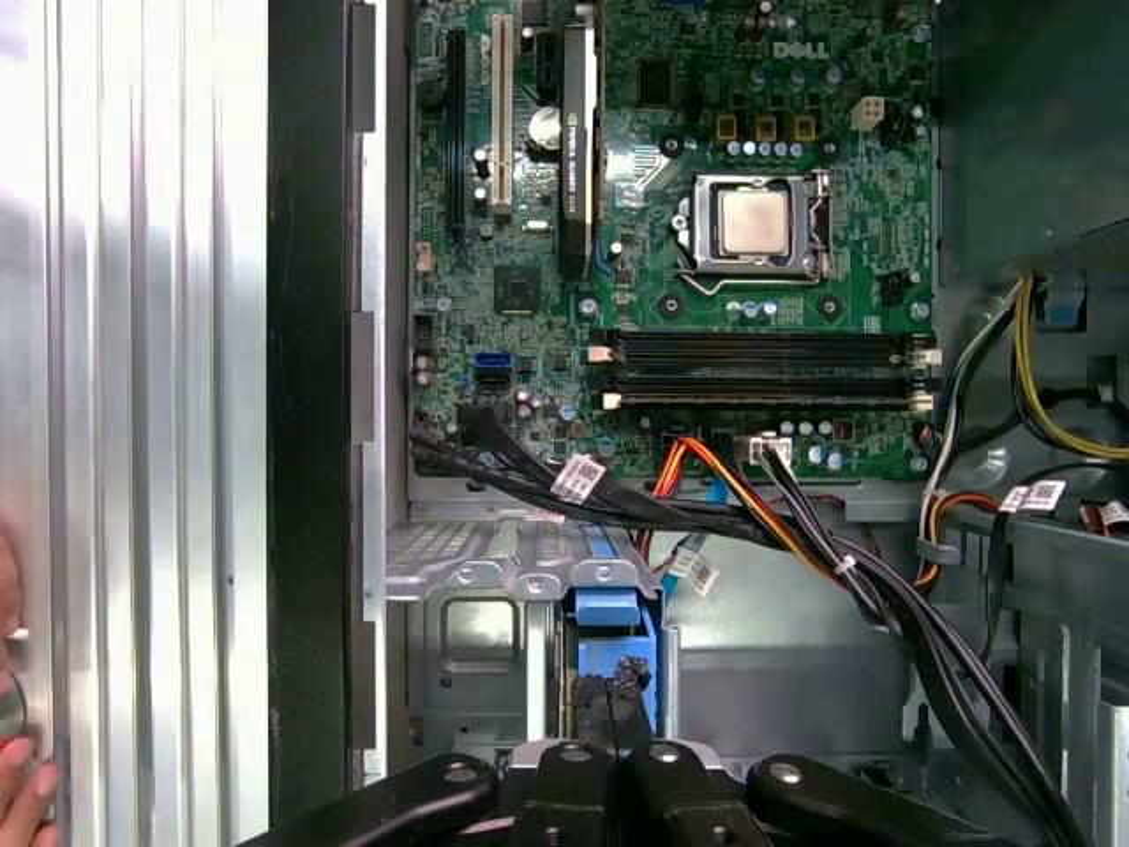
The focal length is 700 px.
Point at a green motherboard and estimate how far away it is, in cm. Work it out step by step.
Pixel: (628, 295)
Endpoints: (415, 239), (934, 239)
Apparent span = 934 - 415 = 519 px
True span ~ 24.5 cm
Distance from the camera = focal length * true span / apparent span = 700 * 24.5 / 519 = 33.0 cm
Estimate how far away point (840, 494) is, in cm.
33.7
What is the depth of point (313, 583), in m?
0.165
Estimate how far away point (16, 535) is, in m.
0.334
